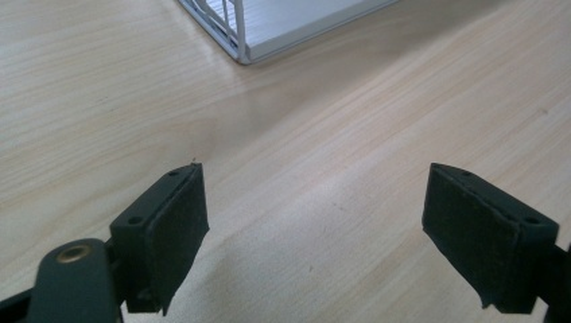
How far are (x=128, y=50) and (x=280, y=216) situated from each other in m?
0.148

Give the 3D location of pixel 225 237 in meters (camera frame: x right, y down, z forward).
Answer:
(-0.026, 0.033, 0.128)

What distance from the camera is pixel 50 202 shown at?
0.132 m

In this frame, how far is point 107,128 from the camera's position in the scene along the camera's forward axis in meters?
0.155

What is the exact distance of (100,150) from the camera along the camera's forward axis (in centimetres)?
14.8

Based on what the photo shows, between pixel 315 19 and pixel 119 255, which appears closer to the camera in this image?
pixel 119 255

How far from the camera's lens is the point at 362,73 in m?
0.189

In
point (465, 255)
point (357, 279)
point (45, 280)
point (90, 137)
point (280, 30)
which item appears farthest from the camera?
point (280, 30)

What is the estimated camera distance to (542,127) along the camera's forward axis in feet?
0.573

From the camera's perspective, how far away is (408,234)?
0.134 m

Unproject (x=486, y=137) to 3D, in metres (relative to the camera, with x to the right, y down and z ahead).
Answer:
(0.116, -0.014, 0.167)

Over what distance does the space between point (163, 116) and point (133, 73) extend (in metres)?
0.041

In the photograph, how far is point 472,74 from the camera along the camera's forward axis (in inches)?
7.70

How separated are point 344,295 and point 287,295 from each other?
0.023 meters

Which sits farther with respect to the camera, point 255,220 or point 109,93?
point 109,93

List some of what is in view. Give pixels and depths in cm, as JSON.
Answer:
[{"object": "rack", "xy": [245, 51], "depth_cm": 17.6}]

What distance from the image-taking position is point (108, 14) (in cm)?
20.6
